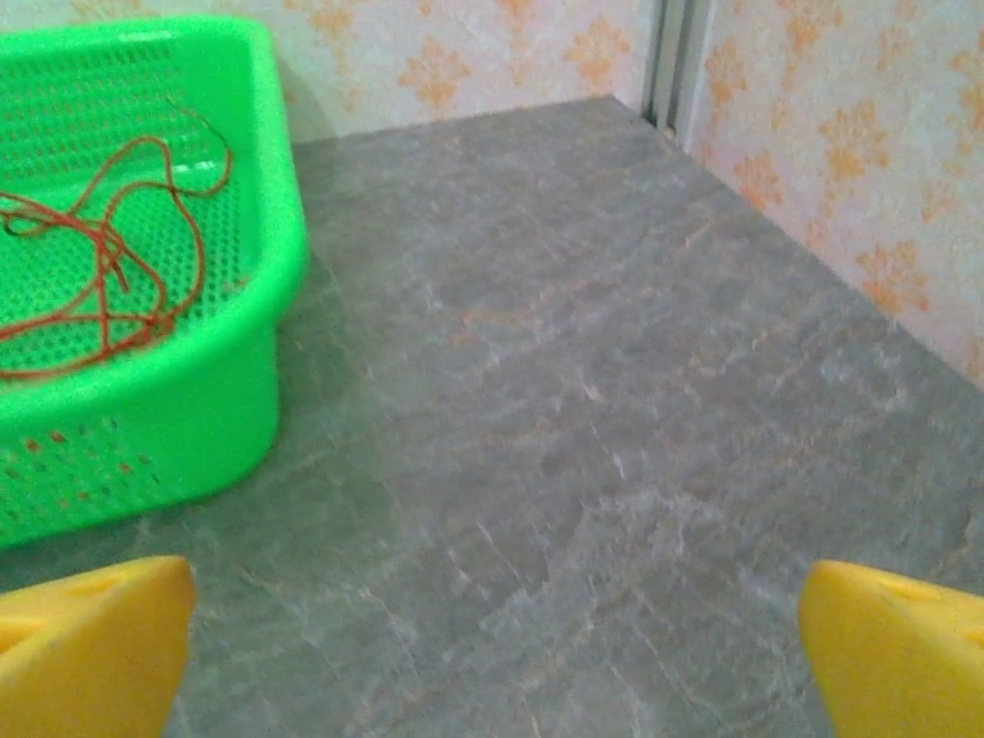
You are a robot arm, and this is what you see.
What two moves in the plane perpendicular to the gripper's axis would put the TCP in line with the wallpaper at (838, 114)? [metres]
right 0.221 m, up 0.049 m
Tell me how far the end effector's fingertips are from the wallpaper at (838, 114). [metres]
0.418 m
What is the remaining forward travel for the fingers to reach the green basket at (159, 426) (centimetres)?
9.5 cm
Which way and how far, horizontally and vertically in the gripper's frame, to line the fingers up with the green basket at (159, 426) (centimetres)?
left 10.9 cm, down 2.9 cm
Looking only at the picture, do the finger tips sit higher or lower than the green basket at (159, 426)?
lower
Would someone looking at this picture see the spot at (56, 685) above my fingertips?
no
